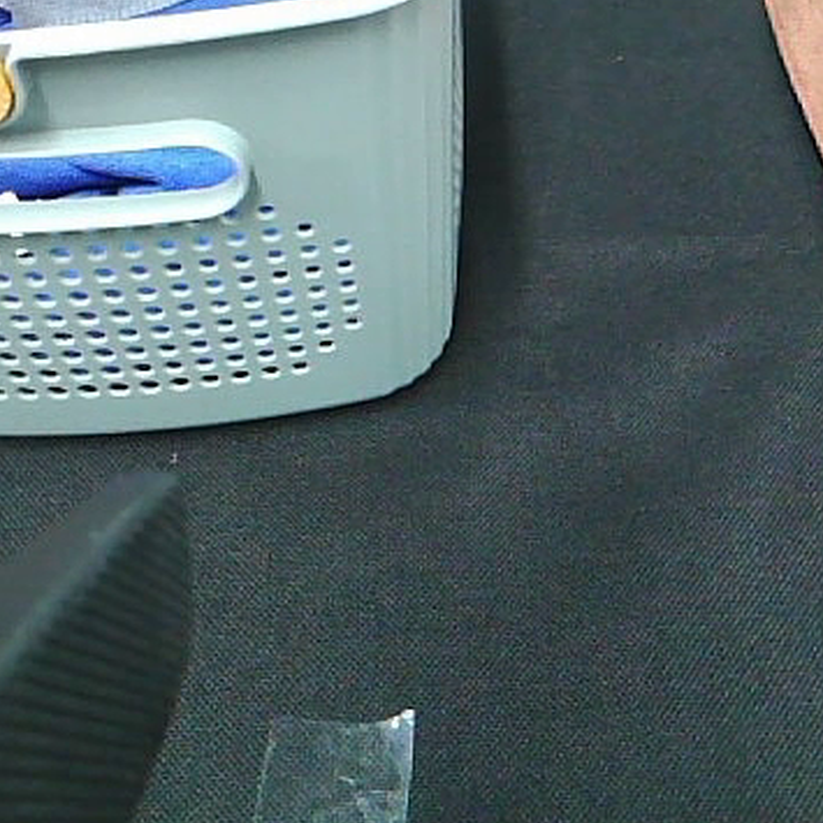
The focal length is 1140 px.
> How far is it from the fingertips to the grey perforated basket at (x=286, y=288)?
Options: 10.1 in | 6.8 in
10.1 in
